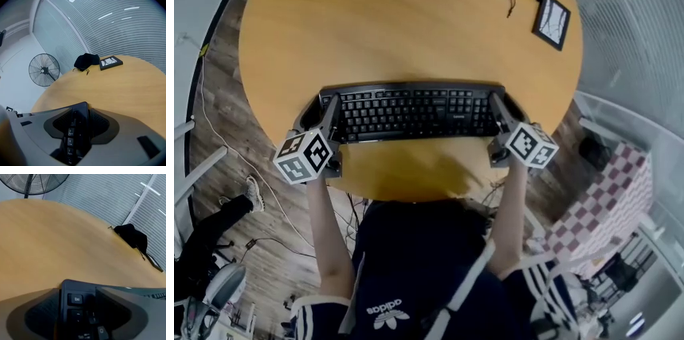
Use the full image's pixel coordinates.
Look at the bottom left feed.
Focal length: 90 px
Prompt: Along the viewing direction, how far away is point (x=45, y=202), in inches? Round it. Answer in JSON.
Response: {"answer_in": 16}

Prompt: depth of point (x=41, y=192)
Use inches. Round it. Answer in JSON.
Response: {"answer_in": 27}

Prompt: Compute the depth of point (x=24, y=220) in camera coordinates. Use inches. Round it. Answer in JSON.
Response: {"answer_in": 8}

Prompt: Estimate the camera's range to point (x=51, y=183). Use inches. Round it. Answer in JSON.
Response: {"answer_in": 26}

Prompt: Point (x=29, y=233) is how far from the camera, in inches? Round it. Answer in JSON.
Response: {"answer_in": 7}

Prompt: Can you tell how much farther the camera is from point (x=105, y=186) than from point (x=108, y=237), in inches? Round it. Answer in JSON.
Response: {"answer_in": 10}

